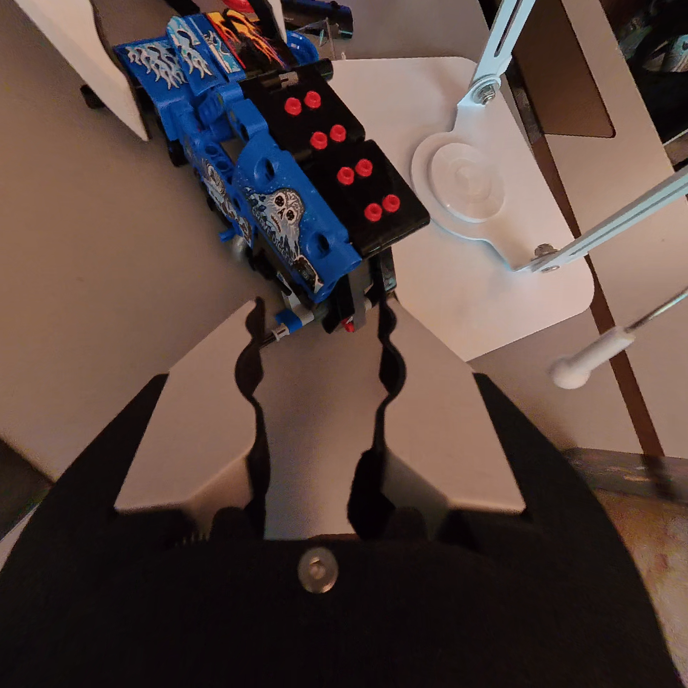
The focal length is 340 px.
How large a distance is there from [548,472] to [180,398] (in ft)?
0.267

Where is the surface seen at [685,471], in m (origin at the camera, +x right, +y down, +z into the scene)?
(0.151, 0.056, 0.166)

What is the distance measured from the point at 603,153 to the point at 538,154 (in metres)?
0.079

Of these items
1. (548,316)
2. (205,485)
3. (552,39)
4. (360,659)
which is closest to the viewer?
(360,659)

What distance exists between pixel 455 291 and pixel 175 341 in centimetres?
17.2

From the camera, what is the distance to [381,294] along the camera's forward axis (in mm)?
147

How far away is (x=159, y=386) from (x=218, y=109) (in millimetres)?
111

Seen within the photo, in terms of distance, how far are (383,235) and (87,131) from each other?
179 mm

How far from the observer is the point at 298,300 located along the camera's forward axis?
0.151 meters

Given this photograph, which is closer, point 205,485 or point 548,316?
point 205,485

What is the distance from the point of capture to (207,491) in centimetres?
6.3

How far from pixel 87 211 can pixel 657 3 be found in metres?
1.913

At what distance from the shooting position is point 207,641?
0.141 ft

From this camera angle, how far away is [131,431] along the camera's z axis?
73mm

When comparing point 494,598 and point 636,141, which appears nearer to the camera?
point 494,598

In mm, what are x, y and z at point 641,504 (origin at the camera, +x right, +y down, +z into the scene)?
(115, 62, 144)

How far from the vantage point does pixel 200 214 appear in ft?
0.604

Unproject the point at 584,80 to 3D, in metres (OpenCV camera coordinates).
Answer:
(0.232, -0.257, 0.341)

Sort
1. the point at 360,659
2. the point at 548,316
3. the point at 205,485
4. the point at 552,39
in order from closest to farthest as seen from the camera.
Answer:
1. the point at 360,659
2. the point at 205,485
3. the point at 548,316
4. the point at 552,39

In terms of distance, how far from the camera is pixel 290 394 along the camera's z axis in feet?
0.595

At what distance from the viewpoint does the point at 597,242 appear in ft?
0.648

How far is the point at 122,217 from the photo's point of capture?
0.169 meters
